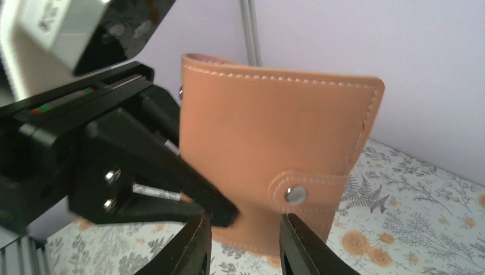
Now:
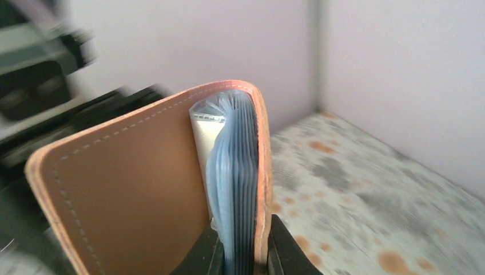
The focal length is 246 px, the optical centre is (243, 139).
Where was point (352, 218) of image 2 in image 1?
hidden
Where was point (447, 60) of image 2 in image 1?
[382, 21]
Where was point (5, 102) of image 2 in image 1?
moved
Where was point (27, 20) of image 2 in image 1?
moved
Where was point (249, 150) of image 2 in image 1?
moved
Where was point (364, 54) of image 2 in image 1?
[300, 26]
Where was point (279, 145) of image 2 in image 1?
hidden
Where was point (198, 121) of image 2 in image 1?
moved
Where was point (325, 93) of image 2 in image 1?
hidden
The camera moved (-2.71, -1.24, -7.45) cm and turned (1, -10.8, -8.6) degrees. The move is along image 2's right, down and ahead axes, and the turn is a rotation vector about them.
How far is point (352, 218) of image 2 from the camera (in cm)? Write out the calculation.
Same point in image 1: hidden, so can't triangulate
Estimated depth ≈ 54.4 cm
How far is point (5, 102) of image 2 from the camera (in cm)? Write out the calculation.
Same point in image 1: it moved, so can't triangulate
Estimated depth ≈ 12.9 cm
